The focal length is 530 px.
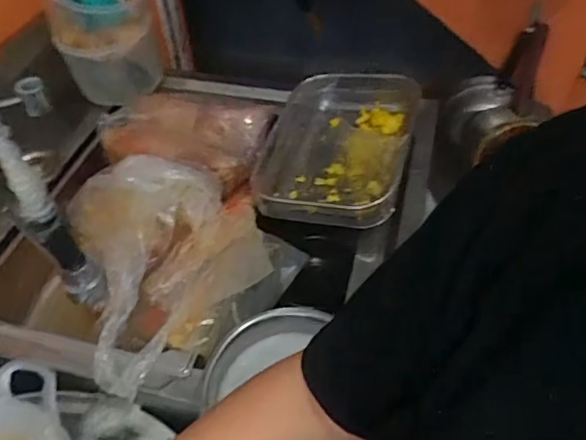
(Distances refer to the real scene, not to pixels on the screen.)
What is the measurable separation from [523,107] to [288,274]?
802 millimetres

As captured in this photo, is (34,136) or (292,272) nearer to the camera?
(292,272)

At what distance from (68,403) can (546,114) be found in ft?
3.731

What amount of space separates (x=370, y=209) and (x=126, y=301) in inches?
13.01

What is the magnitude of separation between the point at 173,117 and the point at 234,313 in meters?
0.383

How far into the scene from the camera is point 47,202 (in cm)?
53.4

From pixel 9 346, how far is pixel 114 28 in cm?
51.4

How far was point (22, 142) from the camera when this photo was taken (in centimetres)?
105.6

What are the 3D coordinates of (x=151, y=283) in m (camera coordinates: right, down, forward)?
(-0.181, 0.081, 0.671)

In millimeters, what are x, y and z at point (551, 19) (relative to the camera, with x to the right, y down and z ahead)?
(539, -418, 1098)

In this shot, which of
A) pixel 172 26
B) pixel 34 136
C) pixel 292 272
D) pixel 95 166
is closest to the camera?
pixel 292 272

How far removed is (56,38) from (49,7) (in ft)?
0.202

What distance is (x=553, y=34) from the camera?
1.113 metres

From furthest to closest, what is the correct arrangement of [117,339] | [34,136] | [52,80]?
[34,136] > [52,80] > [117,339]

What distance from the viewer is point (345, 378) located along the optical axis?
1.239 feet

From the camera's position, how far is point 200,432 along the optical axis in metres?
0.406

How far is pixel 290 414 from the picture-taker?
391 millimetres

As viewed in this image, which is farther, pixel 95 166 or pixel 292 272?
pixel 95 166

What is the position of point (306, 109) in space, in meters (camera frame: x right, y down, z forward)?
(0.024, -0.192, 0.916)

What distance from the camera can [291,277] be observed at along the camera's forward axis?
69.6 centimetres

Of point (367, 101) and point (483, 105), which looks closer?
point (367, 101)

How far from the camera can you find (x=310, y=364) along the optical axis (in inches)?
15.64

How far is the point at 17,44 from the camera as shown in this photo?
2.965 feet
